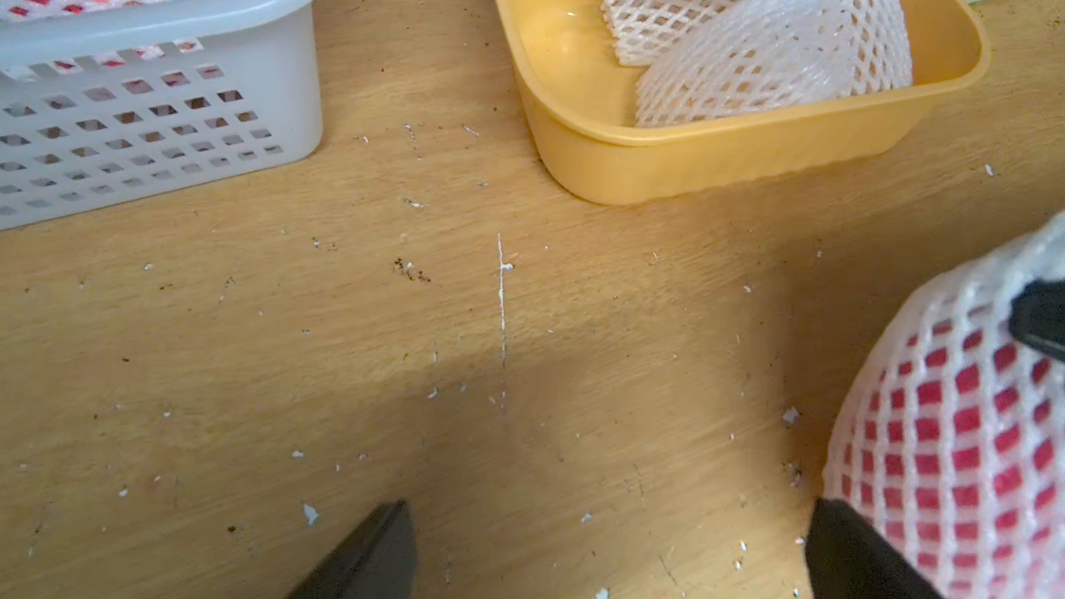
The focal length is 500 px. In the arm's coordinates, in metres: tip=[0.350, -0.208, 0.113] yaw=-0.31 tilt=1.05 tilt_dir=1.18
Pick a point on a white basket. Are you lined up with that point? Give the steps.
White basket: pixel (33, 120)
Going straight down, the gripper lands at: (559, 557)
Offset right in the image ≈ -0.178 m
Offset up in the image ≈ 0.108 m
Image right, in the arm's axes = (cos(yaw), sin(yaw)) = (cos(-0.31), sin(-0.31)) = (0.952, -0.305)
Image up, in the arm's axes = (-sin(yaw), cos(yaw)) = (0.305, 0.952)
Move = offset right · image right + offset up · image up = -0.178 · (0.952, -0.305) + 0.108 · (0.305, 0.952) = (-0.137, 0.157) m
Target = tip + move = (0.350, -0.208) + (-0.137, 0.157) = (0.213, -0.051) m
Distance to move = √((-0.137)² + 0.157²) = 0.208 m
Lined up (within 0.02 m)? 0.208 ≥ 0.02, so no
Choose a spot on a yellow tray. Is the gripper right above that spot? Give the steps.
Yellow tray: pixel (616, 161)
Going straight down, the gripper lands at: (559, 557)
Offset right in the image ≈ 0.015 m
Offset up in the image ≈ 0.135 m
Image right, in the arm's axes = (cos(yaw), sin(yaw)) = (cos(-0.31), sin(-0.31)) = (0.952, -0.305)
Image up, in the arm's axes = (-sin(yaw), cos(yaw)) = (0.305, 0.952)
Move = offset right · image right + offset up · image up = 0.015 · (0.952, -0.305) + 0.135 · (0.305, 0.952) = (0.055, 0.124) m
Target = tip + move = (0.350, -0.208) + (0.055, 0.124) = (0.405, -0.084) m
Distance to move = √(0.055² + 0.124²) = 0.136 m
Lined up (within 0.02 m)? 0.136 ≥ 0.02, so no
